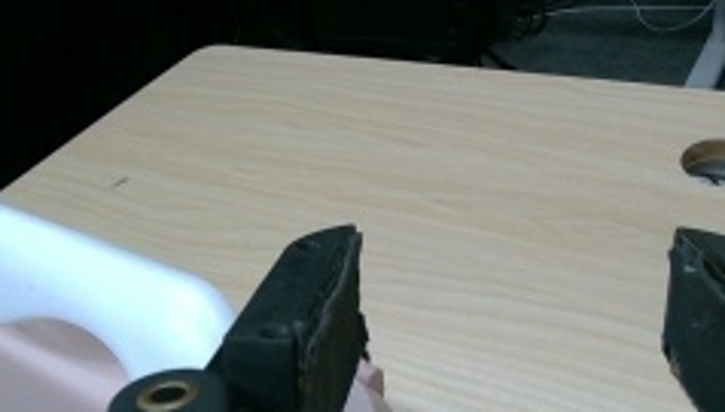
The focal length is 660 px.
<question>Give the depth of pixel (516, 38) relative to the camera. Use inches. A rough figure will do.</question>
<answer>74 inches</answer>
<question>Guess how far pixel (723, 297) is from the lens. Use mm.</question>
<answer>75 millimeters</answer>
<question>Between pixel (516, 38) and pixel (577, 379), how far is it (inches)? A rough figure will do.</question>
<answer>67 inches</answer>
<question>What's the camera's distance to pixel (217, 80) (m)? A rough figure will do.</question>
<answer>0.67 meters</answer>
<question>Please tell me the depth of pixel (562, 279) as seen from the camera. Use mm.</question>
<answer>365 millimeters</answer>
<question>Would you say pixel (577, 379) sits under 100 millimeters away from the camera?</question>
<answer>no</answer>
